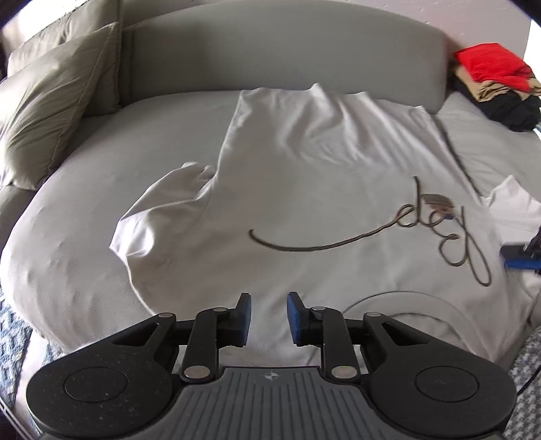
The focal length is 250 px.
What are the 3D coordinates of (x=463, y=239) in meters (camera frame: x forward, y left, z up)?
(0.232, -0.230, -0.001)

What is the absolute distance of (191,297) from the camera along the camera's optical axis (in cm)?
19.5

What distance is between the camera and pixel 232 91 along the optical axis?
0.521m

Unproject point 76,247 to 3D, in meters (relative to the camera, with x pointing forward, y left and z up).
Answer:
(0.234, 0.235, -0.011)

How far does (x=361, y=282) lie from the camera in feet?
0.668

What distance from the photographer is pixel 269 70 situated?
1.733 ft

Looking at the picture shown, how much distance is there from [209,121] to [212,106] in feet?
0.263

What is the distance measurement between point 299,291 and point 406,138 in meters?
0.366

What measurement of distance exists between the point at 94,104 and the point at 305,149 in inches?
28.44

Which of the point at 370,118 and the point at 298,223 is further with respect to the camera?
the point at 370,118

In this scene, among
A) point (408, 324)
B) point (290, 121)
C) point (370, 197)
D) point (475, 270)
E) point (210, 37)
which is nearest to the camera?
point (408, 324)

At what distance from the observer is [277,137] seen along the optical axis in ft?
1.204

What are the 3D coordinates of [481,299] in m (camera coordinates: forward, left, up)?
(0.179, -0.212, -0.061)

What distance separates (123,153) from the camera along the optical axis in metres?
0.370

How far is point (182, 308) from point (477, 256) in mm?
313

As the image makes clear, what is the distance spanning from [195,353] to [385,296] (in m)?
0.174

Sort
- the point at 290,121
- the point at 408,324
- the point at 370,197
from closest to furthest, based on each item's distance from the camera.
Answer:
1. the point at 408,324
2. the point at 370,197
3. the point at 290,121

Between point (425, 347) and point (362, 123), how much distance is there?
44.1cm

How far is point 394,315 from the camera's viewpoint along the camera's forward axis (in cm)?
17.8

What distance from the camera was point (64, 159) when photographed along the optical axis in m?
0.388

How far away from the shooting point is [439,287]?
194 millimetres

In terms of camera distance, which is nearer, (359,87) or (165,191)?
(165,191)

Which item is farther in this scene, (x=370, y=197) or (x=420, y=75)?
(x=420, y=75)
